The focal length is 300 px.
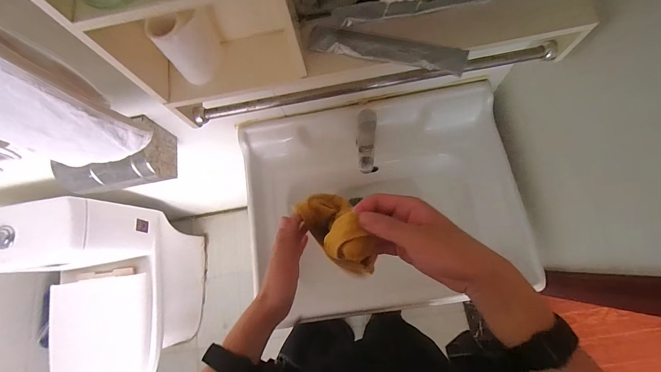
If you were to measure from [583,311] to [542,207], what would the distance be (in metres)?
0.876

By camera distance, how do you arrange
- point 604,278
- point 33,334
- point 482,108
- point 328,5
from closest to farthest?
1. point 328,5
2. point 604,278
3. point 482,108
4. point 33,334

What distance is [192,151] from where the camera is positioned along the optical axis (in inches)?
54.05

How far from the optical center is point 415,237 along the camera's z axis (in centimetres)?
29.3

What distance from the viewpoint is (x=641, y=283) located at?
1.629 ft

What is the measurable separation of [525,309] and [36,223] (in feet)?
3.629

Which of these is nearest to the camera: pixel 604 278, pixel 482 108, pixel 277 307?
pixel 277 307

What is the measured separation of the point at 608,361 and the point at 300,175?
1.333 metres

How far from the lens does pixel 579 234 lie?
56.2 cm

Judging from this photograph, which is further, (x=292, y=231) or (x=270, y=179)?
(x=270, y=179)

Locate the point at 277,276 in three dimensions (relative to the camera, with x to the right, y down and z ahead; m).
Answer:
(-0.068, 0.115, 0.382)

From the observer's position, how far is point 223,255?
1.479 meters

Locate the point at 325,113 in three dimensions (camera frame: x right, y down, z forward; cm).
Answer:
(-1.3, -17.6, 72.5)

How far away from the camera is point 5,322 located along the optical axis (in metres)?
1.139

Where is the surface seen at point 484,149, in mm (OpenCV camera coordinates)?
(351, -83, 684)

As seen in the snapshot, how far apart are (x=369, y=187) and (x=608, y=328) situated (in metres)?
1.123

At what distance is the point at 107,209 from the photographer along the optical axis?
900mm

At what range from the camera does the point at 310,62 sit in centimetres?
45.2

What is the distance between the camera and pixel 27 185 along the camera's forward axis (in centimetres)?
98.0

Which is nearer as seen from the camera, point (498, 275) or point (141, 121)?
point (498, 275)

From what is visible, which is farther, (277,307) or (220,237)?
(220,237)

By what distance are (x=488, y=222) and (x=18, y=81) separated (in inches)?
31.59

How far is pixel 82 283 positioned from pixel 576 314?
182.3 cm
